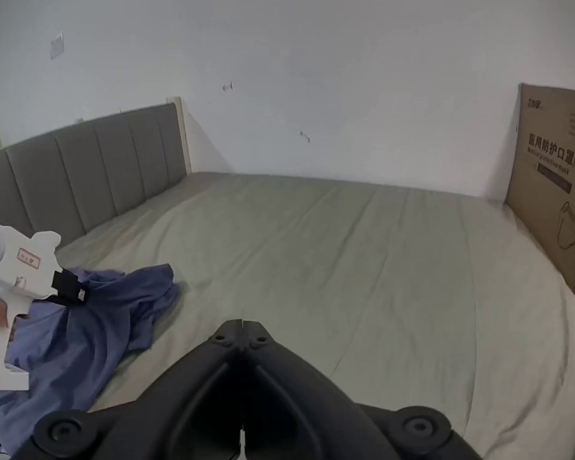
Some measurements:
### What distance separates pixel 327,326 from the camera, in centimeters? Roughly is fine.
Maybe 41 centimeters.

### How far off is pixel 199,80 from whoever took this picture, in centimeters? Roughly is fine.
Roughly 97 centimeters from the viewpoint.

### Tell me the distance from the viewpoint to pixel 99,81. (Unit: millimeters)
Approximately 1045 millimeters.

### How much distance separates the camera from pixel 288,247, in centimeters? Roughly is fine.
It's about 61 centimeters away.

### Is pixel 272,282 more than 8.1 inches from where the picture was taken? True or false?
True

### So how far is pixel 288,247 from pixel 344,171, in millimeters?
My estimate is 553 millimeters.

